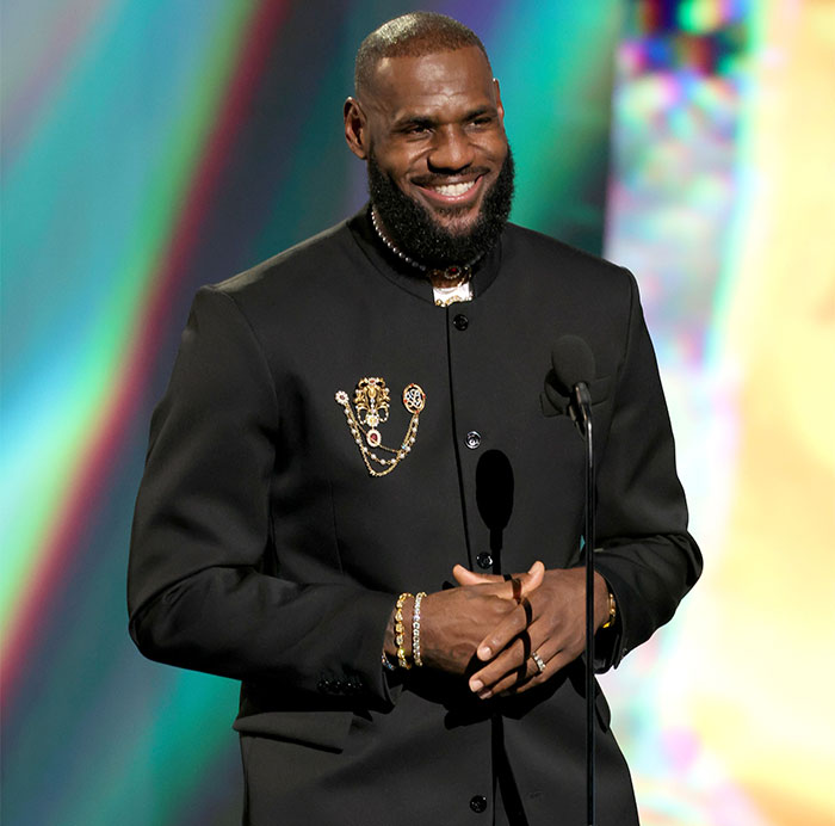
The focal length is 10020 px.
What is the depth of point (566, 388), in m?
10.212
